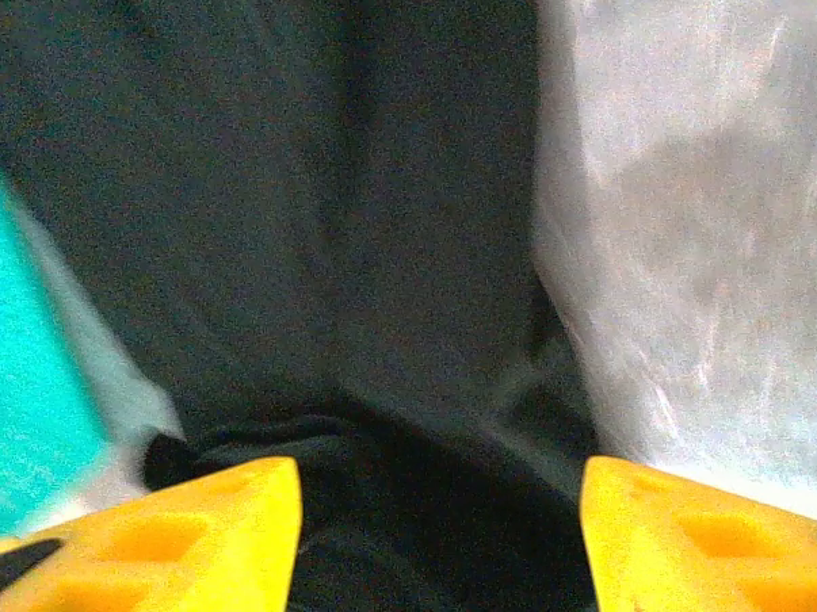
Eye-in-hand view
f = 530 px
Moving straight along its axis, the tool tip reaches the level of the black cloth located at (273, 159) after 11.8 centimetres.
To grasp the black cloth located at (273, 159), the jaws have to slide left.
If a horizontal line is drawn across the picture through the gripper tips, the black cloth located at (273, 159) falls above it.
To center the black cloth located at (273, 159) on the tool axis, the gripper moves 5.9 centimetres to the left and 3.0 centimetres up.
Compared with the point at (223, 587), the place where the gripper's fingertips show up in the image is higher.
